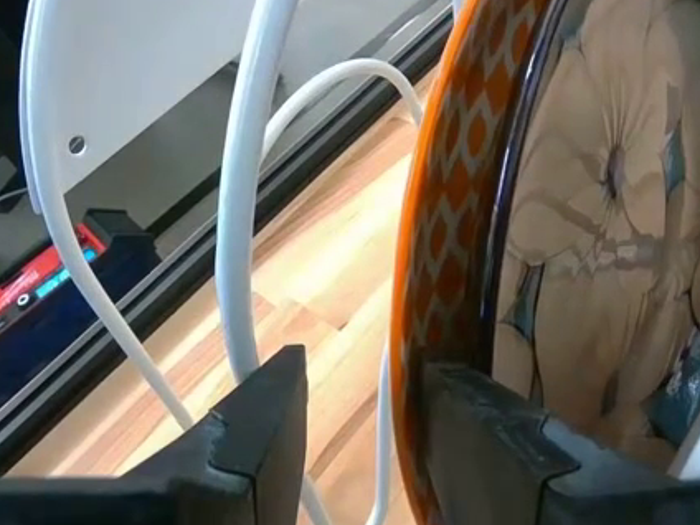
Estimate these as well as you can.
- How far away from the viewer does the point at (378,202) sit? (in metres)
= 0.350
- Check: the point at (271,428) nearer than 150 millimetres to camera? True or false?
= true
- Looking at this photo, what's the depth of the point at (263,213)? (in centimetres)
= 35.3
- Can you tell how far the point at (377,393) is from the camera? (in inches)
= 10.5
